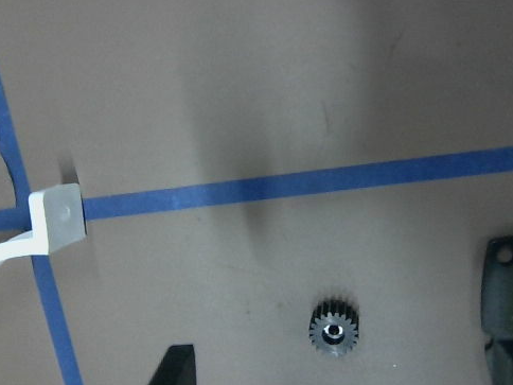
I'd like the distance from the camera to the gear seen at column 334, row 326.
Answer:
roughly 21.6 centimeters
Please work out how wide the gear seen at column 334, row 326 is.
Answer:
roughly 2.1 centimeters
